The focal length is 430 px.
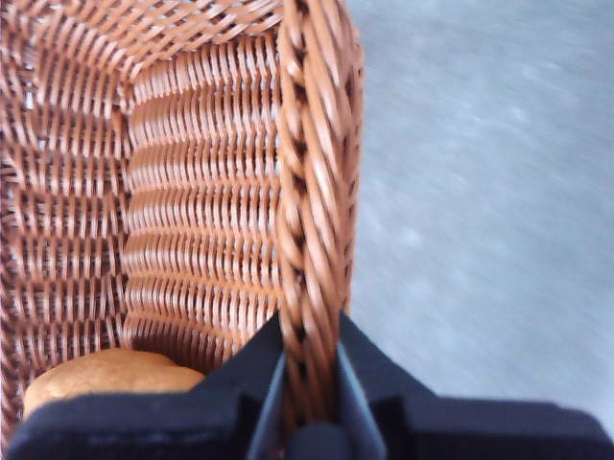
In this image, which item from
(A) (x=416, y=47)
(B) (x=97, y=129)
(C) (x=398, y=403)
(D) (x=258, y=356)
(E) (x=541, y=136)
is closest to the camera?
(C) (x=398, y=403)

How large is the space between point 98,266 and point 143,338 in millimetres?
50

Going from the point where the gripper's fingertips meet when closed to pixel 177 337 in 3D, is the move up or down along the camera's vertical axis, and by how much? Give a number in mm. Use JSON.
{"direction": "down", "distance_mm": 29}

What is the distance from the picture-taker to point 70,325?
23.9 cm

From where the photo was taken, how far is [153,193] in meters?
0.23

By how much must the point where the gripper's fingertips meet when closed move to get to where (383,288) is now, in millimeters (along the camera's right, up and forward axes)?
(48, -17, 169)

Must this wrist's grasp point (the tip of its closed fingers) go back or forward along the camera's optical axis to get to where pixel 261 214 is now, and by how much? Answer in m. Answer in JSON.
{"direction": "forward", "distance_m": 0.056}

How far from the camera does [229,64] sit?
20.4 centimetres

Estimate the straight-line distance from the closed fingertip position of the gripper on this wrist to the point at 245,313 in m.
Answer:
0.07

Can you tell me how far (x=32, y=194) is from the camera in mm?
229

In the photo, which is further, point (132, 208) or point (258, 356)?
point (132, 208)

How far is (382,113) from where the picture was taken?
0.32 metres

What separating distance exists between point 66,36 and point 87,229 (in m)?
0.10

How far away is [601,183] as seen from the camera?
0.26 m

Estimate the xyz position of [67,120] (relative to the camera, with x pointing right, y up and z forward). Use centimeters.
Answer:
(-13.5, 5.9, 23.8)

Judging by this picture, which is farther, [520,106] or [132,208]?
[520,106]

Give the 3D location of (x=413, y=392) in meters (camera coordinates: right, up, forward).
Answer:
(0.018, -0.031, 0.081)

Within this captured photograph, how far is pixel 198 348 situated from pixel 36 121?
14.8 centimetres

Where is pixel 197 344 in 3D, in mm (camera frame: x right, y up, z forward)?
(-57, -56, 210)

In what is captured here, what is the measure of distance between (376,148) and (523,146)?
0.320 ft

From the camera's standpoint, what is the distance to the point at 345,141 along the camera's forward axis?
105 mm

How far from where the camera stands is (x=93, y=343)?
0.800 feet

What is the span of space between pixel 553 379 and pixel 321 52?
0.797ft

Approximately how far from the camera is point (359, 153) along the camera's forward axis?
12.3 cm

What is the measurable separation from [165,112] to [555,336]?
25.6cm

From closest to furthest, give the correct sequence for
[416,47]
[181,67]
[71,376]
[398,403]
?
[398,403], [71,376], [181,67], [416,47]

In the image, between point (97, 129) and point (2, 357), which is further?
point (97, 129)
